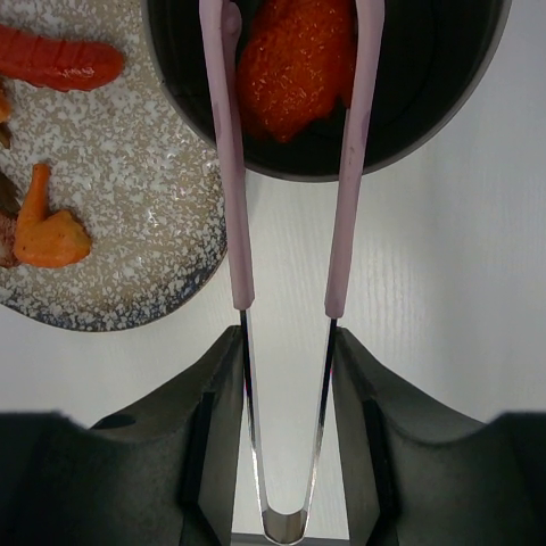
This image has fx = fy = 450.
* **the red sausage lateral offset from the gripper axis (metres; count right as positive):** -0.134
* **the speckled plate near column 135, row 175 side-to-side offset from the gripper axis (metres; count right as positive):** -0.106
* **the speckled plate depth from viewpoint (metres):** 0.306
* **depth reading for the red sausage (metres):** 0.260
